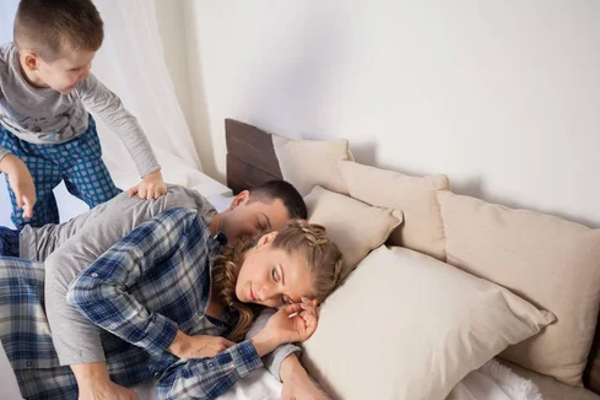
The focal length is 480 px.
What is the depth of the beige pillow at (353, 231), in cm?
139.1
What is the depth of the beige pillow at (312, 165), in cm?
168.8
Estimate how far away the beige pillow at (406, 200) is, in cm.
134.0
